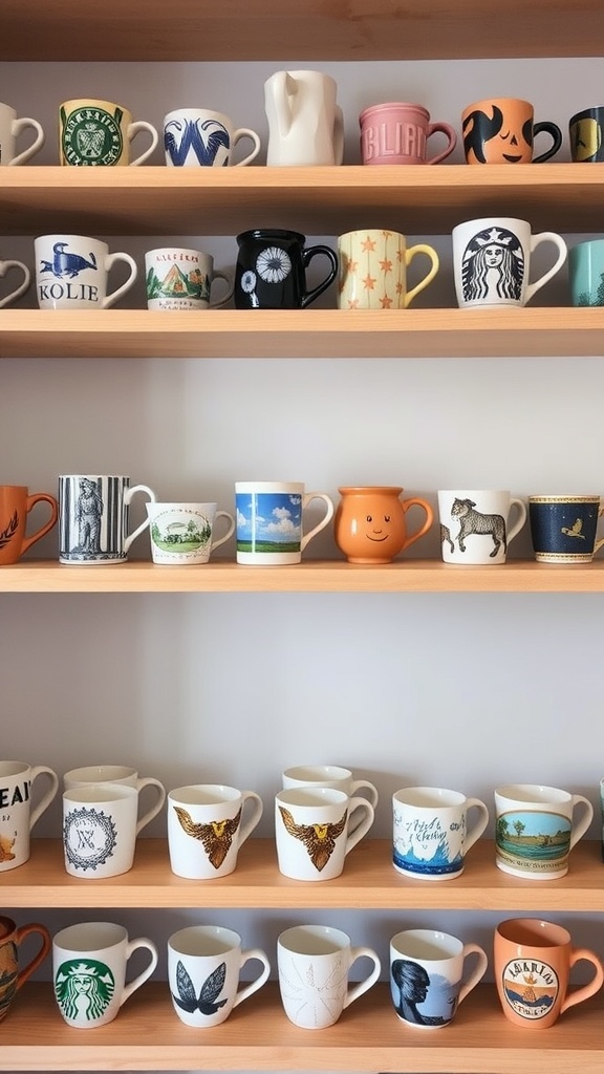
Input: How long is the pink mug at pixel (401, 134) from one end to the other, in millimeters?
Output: approx. 108 mm
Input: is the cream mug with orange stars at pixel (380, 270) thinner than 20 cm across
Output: yep
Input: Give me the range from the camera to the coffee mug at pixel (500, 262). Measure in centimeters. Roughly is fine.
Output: approx. 153 cm
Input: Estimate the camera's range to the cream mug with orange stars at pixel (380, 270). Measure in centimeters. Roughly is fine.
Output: approx. 154 cm
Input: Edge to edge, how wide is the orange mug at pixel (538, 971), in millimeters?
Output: approx. 118 mm
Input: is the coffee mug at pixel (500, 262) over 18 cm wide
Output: nope
